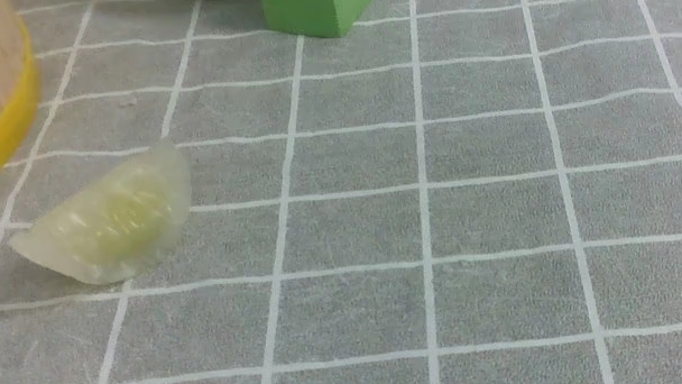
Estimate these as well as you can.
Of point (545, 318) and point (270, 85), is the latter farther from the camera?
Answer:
Yes.
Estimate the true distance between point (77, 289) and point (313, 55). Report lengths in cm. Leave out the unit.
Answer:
14.6
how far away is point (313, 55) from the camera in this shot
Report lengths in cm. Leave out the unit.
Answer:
43.0
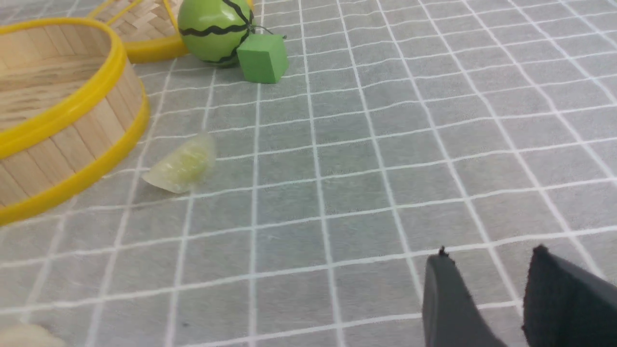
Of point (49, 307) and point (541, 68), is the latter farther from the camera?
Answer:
Yes.
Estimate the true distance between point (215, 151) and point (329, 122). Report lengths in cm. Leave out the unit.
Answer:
9.9
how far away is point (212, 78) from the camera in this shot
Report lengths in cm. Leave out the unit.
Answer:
45.2
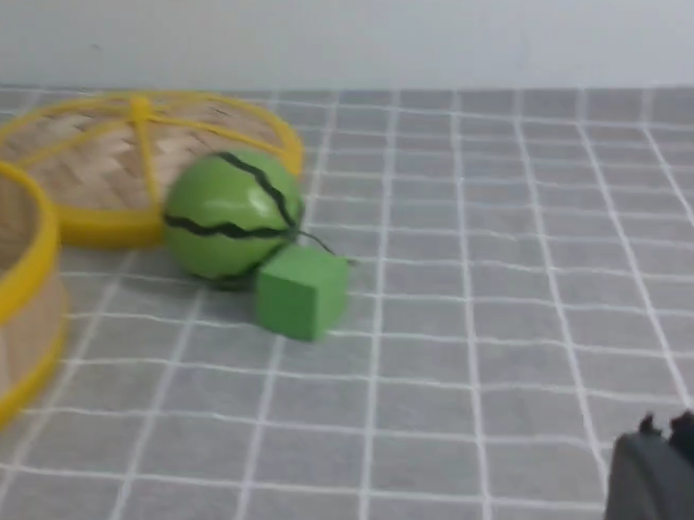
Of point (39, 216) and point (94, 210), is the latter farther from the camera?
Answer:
Yes.
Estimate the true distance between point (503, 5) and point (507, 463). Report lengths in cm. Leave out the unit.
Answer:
44.9
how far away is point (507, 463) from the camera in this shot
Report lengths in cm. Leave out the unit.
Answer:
40.9
